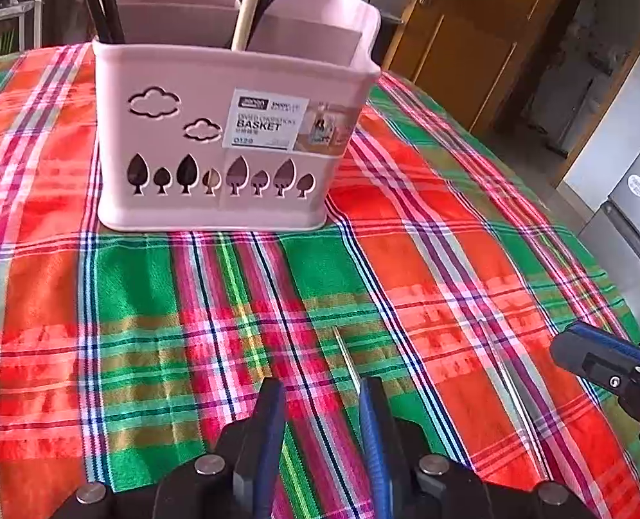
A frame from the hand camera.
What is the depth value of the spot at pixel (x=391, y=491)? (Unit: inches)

about 2.7 in

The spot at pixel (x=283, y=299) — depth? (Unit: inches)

about 8.1 in

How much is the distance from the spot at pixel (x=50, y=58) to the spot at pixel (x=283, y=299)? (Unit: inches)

about 17.2 in

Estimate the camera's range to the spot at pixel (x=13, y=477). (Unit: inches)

about 4.0 in

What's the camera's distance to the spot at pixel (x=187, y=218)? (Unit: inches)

about 8.8 in

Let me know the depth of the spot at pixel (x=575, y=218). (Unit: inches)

about 91.1 in

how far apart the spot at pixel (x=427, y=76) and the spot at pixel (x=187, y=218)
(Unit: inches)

about 56.5 in

